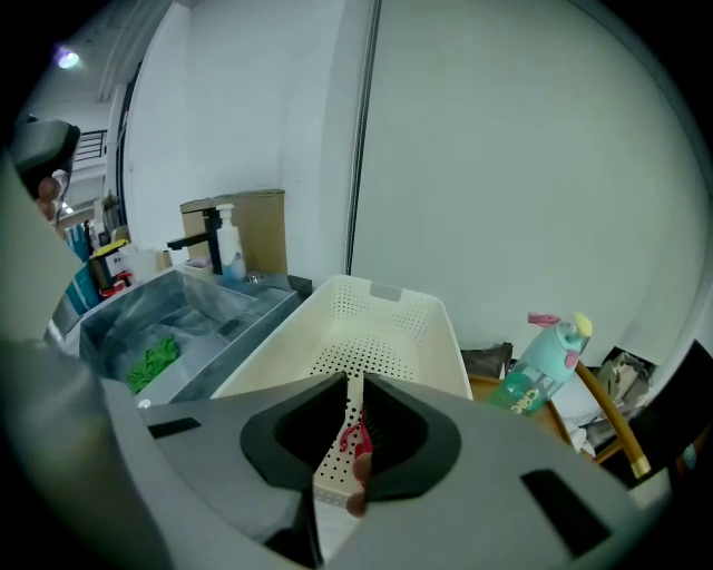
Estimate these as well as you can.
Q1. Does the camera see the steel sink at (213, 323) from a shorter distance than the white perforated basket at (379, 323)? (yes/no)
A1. yes

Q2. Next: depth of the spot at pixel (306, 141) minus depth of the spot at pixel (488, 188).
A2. approximately -3.9 in

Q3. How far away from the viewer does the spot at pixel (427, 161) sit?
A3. approximately 15.8 in

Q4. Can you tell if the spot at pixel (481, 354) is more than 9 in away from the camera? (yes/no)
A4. yes

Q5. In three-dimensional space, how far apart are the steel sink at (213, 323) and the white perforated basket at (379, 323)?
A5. approximately 13.5 in

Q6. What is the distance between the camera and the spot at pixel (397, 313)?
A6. approximately 15.2 in

